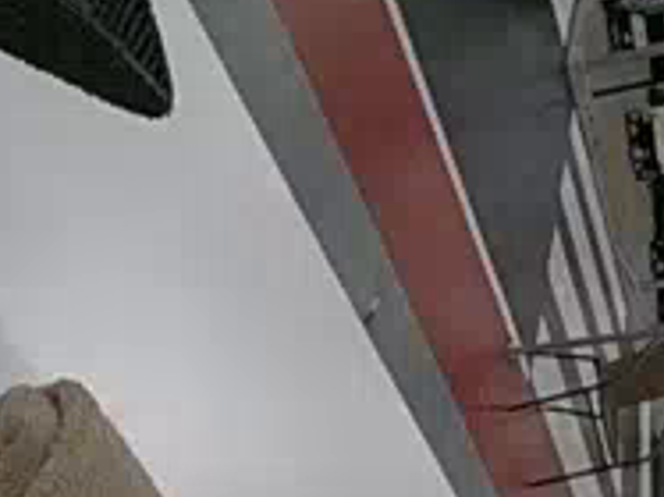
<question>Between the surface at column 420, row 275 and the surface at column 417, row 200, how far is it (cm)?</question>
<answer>Close to 29.5 centimeters.</answer>
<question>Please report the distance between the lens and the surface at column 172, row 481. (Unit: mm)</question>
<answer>380 millimeters, roughly.</answer>
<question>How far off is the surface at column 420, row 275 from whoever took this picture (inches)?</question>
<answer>The depth is 113.5 inches.</answer>
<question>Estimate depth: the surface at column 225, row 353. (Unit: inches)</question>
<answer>17.1 inches, roughly.</answer>
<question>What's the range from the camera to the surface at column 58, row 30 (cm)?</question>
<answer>It's 15.9 centimeters away.</answer>
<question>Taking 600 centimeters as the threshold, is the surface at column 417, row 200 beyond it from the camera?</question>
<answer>No.</answer>
